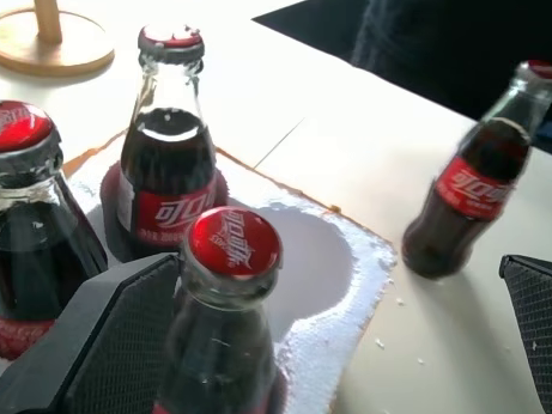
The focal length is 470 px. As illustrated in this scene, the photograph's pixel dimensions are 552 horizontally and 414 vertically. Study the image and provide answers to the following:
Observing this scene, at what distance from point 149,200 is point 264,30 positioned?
0.472m

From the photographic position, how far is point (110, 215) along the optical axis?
23.1 centimetres

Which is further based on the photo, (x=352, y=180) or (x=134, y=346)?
(x=352, y=180)

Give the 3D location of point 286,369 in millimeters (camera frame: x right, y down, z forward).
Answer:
(5, 68, 195)

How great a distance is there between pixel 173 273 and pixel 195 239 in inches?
1.15

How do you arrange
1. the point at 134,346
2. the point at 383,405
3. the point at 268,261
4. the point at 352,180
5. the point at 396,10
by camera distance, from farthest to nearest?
the point at 396,10 → the point at 352,180 → the point at 383,405 → the point at 268,261 → the point at 134,346

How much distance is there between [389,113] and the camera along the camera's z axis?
552 mm

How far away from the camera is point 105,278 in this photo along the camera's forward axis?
0.082 metres

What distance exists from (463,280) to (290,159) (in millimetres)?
188

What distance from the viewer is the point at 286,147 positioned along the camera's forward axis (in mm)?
459

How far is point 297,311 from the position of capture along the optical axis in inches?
8.57

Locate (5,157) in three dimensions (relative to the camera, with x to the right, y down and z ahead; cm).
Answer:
(-7.8, -1.4, 14.0)

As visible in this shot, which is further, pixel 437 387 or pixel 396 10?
pixel 396 10

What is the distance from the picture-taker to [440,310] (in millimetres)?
352

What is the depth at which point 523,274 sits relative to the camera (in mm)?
94

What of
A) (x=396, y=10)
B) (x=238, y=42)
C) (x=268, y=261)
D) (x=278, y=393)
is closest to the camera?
(x=268, y=261)

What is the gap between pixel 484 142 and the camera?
0.304 m

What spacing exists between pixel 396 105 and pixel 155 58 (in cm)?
42.7

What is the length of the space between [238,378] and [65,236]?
7.7cm

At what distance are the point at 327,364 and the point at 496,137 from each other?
0.193m

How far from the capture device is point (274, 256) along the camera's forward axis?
5.30 inches

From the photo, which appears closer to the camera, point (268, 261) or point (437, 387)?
point (268, 261)

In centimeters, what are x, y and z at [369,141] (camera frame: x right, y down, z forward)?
(9.8, -6.8, 49.8)
